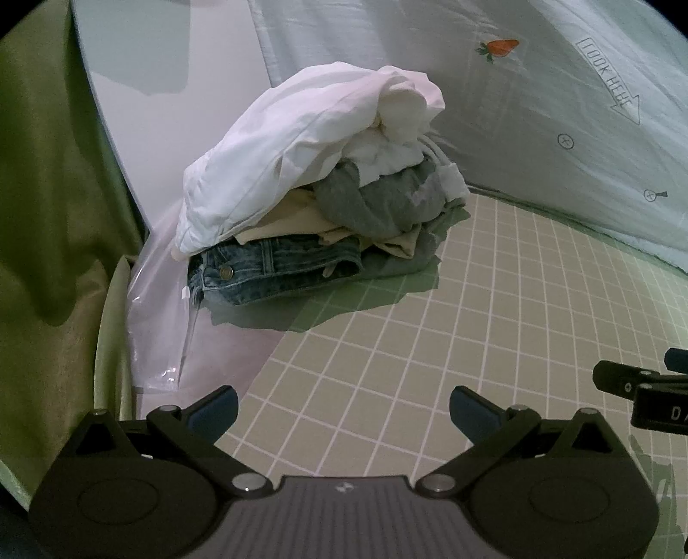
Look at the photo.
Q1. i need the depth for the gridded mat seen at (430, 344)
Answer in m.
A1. About 0.341 m

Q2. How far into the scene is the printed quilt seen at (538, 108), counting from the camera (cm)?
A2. About 37.5 cm

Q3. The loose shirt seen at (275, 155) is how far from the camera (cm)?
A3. About 30.7 cm

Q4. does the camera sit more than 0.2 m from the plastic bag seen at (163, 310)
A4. Yes

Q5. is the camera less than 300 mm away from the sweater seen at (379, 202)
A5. No

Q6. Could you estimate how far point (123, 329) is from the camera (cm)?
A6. About 37.6 cm

